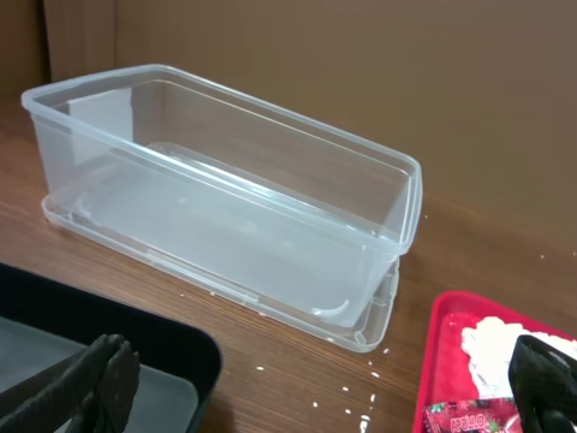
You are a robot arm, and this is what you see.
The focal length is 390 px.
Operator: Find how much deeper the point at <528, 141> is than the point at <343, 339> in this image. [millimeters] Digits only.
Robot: 199
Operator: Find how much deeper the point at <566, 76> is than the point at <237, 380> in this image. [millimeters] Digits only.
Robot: 194
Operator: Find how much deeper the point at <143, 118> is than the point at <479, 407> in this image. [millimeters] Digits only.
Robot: 199
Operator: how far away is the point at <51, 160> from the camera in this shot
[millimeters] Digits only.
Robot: 337
